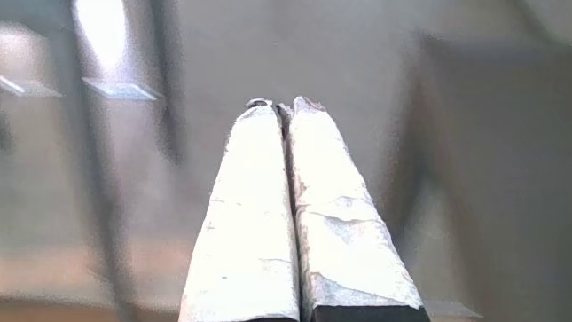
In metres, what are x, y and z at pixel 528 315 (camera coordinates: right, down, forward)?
(0.121, 0.077, 0.301)

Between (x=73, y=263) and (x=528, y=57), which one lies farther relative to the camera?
(x=73, y=263)

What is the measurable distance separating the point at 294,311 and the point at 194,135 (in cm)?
123.3

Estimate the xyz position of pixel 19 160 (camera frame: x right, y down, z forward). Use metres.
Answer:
(-0.576, -0.002, 1.191)

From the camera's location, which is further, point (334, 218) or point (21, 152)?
point (21, 152)

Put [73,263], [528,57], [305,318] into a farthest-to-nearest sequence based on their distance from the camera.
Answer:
1. [73,263]
2. [528,57]
3. [305,318]

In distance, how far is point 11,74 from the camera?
4.692 feet

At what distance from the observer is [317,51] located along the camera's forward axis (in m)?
1.603

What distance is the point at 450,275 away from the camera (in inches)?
41.96

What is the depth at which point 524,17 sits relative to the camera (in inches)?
70.97

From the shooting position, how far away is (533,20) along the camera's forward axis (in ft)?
5.591

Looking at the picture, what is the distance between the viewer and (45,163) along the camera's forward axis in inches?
46.76

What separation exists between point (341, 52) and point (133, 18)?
2.083 ft

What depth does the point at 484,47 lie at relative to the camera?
50.6 centimetres

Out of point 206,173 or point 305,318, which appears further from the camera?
point 206,173

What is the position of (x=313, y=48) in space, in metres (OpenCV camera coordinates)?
(0.073, -0.317, 1.619)

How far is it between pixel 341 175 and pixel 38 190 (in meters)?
1.140

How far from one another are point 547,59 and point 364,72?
1.060m

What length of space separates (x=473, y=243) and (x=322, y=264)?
0.285 meters

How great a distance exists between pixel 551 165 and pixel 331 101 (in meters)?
1.064

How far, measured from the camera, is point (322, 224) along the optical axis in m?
0.101

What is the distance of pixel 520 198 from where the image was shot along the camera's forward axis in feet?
1.198

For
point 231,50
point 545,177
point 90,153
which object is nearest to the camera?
point 545,177
